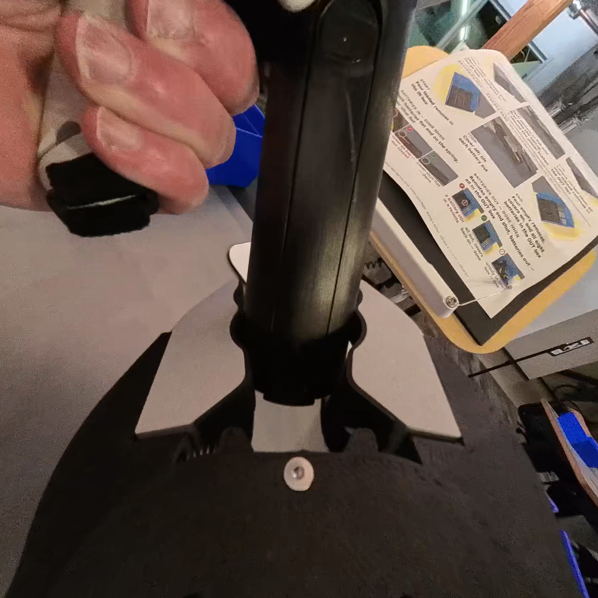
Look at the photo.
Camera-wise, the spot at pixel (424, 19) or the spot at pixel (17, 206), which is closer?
It looks like the spot at pixel (17, 206) is nearer.
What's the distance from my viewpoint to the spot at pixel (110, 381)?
Maybe 0.182m.
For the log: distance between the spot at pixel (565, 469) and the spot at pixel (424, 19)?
Around 5.382m, point to point.
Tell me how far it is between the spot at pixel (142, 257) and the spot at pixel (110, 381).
It comes to 0.124m.
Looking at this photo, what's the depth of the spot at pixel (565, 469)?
The camera is 1.626m from the spot at pixel (565, 469).
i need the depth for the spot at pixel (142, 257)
Somewhere near 0.251m.
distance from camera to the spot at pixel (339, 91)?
That's 0.072m.
